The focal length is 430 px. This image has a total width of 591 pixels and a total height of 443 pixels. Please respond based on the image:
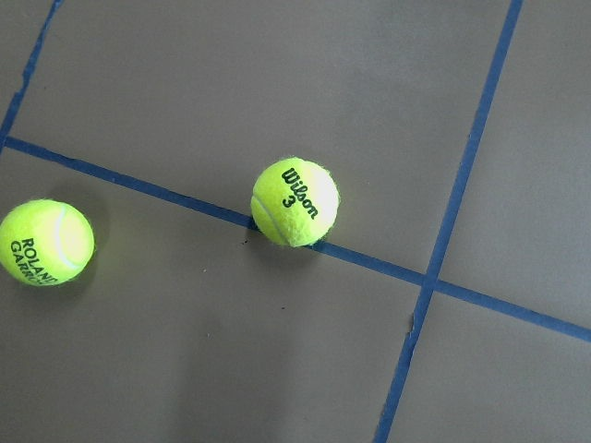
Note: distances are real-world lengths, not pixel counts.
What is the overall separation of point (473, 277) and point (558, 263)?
0.235 feet

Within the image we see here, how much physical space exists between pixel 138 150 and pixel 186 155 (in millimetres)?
44

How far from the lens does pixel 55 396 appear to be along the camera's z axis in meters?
0.36

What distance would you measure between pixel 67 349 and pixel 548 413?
403 millimetres

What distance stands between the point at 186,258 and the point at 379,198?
0.17m

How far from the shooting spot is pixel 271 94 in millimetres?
382

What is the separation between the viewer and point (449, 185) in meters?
0.37

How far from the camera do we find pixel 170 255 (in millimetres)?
370

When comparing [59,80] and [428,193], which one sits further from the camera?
[59,80]

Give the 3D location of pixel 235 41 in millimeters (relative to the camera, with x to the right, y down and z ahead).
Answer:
(-56, -163, 388)

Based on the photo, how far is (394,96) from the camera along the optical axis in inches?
14.82

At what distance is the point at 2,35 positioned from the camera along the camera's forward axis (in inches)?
15.70

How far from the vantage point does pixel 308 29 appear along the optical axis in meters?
0.39

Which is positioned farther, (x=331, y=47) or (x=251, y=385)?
(x=331, y=47)

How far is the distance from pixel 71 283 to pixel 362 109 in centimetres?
29.7

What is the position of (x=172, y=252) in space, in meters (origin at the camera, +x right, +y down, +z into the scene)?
(-0.108, 0.028, 0.370)

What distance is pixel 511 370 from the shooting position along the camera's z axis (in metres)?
0.35

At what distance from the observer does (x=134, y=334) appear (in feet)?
1.20

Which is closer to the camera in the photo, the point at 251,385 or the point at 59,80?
the point at 251,385

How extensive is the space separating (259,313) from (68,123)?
0.797 feet

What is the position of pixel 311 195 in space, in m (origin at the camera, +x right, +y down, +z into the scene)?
(0.011, -0.018, 0.307)
